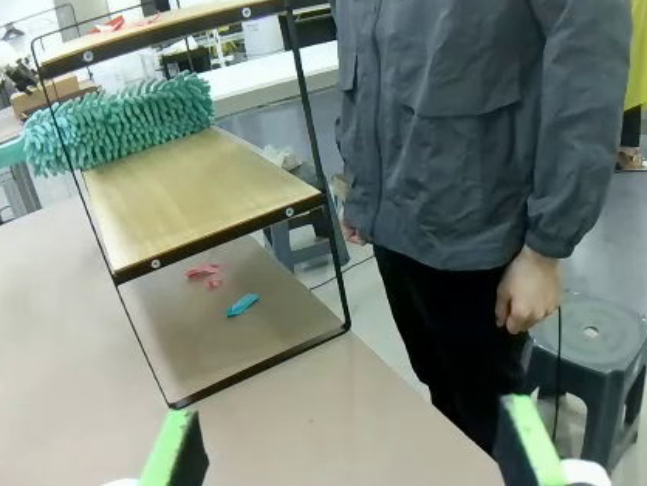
<question>Range to the duster at column 118, row 124?
A. 74.4 cm B. 248.5 cm C. 454.2 cm D. 136.0 cm</question>
<answer>A</answer>
<question>Distance, the spot at pixel column 124, row 279 to the duster at column 118, row 124?
A. 37.4 cm B. 18.8 cm</question>
<answer>A</answer>
<question>Is the camera closer to the spot at pixel column 124, row 279 than to the spot at pixel column 321, row 378?
A. Yes B. No</question>
<answer>A</answer>
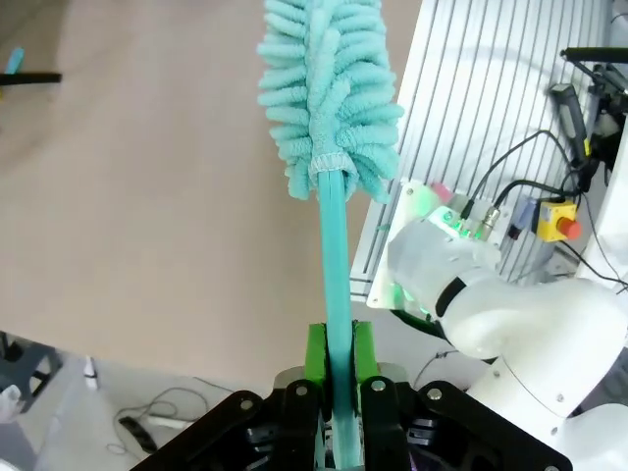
<question>Range to the duster at column 329, row 88?
A. 12.3 cm B. 23.0 cm</question>
<answer>A</answer>
<question>Distance, the duster at column 329, row 88 to the spot at pixel column 533, row 330?
A. 32.2 cm B. 15.8 cm</question>
<answer>A</answer>
<question>Is the camera closer to the spot at pixel column 248, row 142 than to the spot at pixel column 182, row 340?
A. No B. Yes</question>
<answer>B</answer>
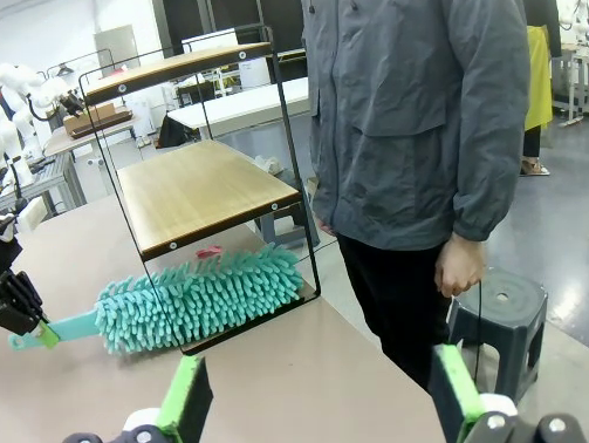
<question>Range to the duster at column 204, row 294?
A. 92.7 cm B. 268.4 cm C. 54.5 cm D. 157.7 cm</question>
<answer>C</answer>
<question>Distance, the shelf at column 204, row 189 to the duster at column 204, row 294?
A. 14.7 cm B. 7.9 cm</question>
<answer>A</answer>
<question>Is the camera closer to the person at column 419, row 100 than to the stool at column 500, row 306?
A. Yes B. No</question>
<answer>A</answer>
